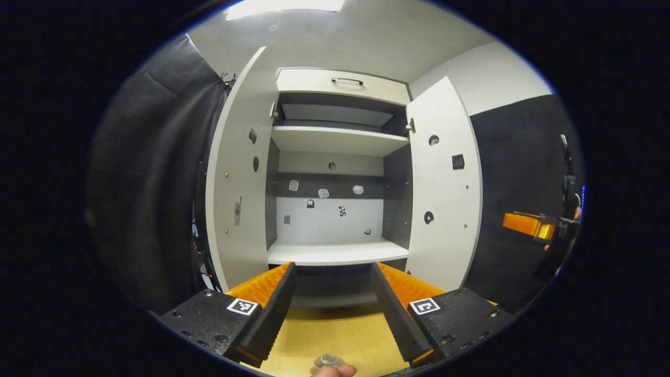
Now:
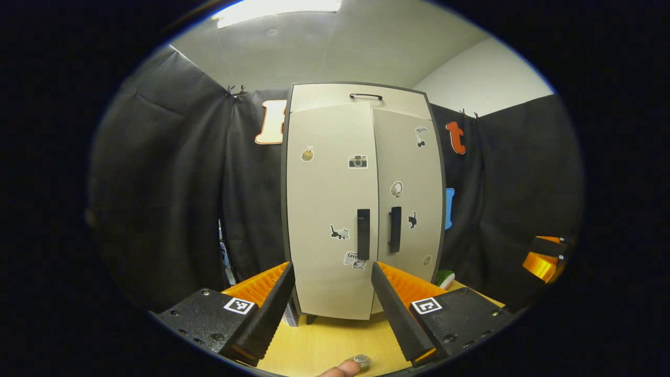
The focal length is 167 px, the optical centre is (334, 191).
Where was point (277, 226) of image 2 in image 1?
hidden
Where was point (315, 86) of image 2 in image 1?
[300, 70]
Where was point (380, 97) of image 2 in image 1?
[361, 82]
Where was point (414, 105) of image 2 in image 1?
[394, 92]
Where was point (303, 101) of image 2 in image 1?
[287, 84]
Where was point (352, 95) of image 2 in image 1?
[333, 79]
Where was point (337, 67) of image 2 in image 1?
[330, 65]
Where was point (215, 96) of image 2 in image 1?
[208, 80]
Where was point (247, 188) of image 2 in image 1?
hidden
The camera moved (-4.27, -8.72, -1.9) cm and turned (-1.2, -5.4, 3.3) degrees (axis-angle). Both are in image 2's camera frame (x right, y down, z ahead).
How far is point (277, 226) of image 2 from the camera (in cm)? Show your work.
Same point in image 1: hidden, so can't triangulate
Estimated depth: about 79.2 cm
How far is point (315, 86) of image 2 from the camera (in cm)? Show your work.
Same point in image 1: (300, 70)
Lens distortion: too large to triangulate
Estimated depth: about 46.8 cm
